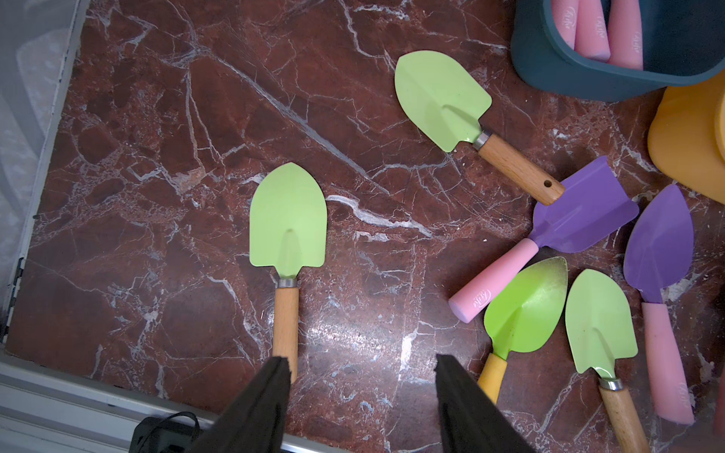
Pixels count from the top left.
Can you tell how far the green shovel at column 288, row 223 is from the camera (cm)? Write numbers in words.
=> Twenty-five centimetres
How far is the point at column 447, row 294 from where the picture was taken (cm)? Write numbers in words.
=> Twenty-six centimetres
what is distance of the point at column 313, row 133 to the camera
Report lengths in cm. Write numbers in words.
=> Twenty-five centimetres
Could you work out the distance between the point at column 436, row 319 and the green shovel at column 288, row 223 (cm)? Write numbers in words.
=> Eighteen centimetres
